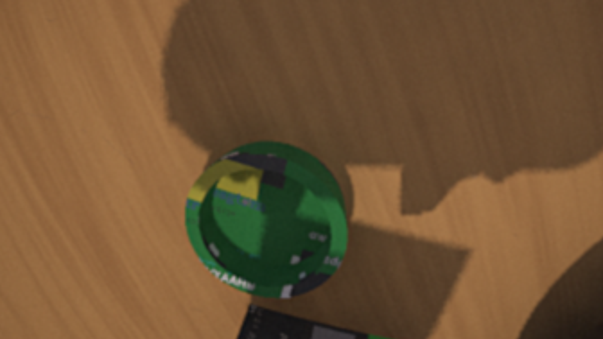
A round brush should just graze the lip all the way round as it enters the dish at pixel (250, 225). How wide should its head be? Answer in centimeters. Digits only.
4.1
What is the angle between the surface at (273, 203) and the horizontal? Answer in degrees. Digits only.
0
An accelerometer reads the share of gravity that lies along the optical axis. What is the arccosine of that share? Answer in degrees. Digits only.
25
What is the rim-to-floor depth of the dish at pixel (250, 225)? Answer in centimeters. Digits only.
1.1
